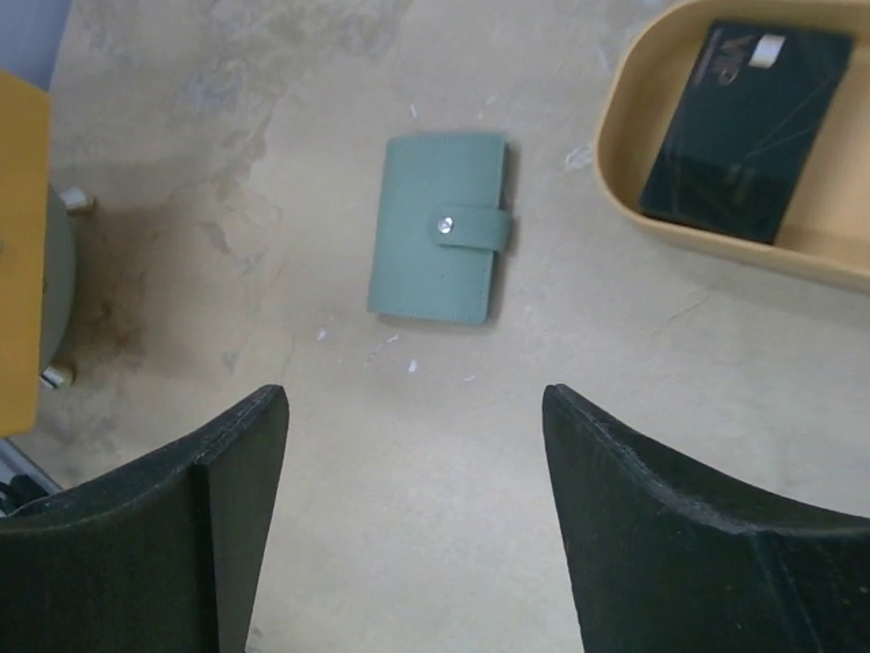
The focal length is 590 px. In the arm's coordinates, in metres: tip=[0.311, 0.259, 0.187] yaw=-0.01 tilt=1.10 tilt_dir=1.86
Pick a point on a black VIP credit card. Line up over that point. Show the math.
Black VIP credit card: pixel (767, 74)
Going straight down, the gripper lands at: (588, 402)
Gap right in the picture ≈ 0.088 m
Gap up in the picture ≈ 0.133 m
Picture right, in the arm's axes = (cos(yaw), sin(yaw)) = (cos(-0.01), sin(-0.01)) = (1.000, -0.010)
Picture up, in the arm's axes = (-sin(yaw), cos(yaw)) = (0.010, 1.000)
Move = gap right · picture right + gap up · picture up = 0.088 · (1.000, -0.010) + 0.133 · (0.010, 1.000) = (0.089, 0.132) m
Goal = tip + move = (0.311, 0.259) + (0.089, 0.132) = (0.400, 0.391) m
Length of the move = √(0.089² + 0.132²) = 0.159 m
Lined up to begin with (within 0.02 m)? 0.159 ≥ 0.02, so no
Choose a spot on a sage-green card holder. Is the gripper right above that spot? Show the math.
Sage-green card holder: pixel (443, 221)
Going straight down, the gripper lands at: (588, 402)
Gap right in the picture ≈ -0.069 m
Gap up in the picture ≈ 0.099 m
Picture right, in the arm's axes = (cos(yaw), sin(yaw)) = (cos(-0.01), sin(-0.01)) = (1.000, -0.010)
Picture up, in the arm's axes = (-sin(yaw), cos(yaw)) = (0.010, 1.000)
Move = gap right · picture right + gap up · picture up = -0.069 · (1.000, -0.010) + 0.099 · (0.010, 1.000) = (-0.068, 0.100) m
Goal = tip + move = (0.311, 0.259) + (-0.068, 0.100) = (0.243, 0.359) m
Length of the move = √((-0.068)² + 0.100²) = 0.121 m
Lined up (within 0.02 m)? 0.121 ≥ 0.02, so no
